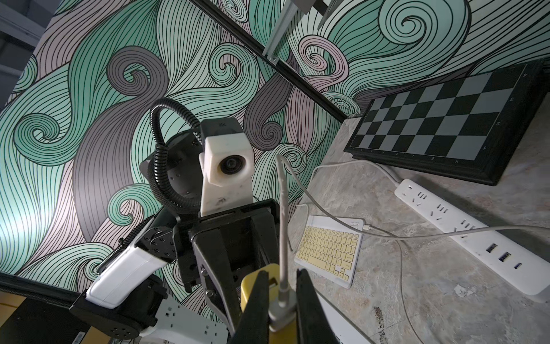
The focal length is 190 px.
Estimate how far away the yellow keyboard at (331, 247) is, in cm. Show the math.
Actual span ≈ 12.4 cm
Edges: (318, 274), (340, 230)
Apparent span = √((340 - 318)² + (274 - 230)²) = 49 px
Distance from the camera = focal length × actual span / apparent span = 190 × 12.4 / 49 = 48.1 cm
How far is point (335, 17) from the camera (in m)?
0.445
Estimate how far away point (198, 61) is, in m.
0.661
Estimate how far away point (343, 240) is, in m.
0.496
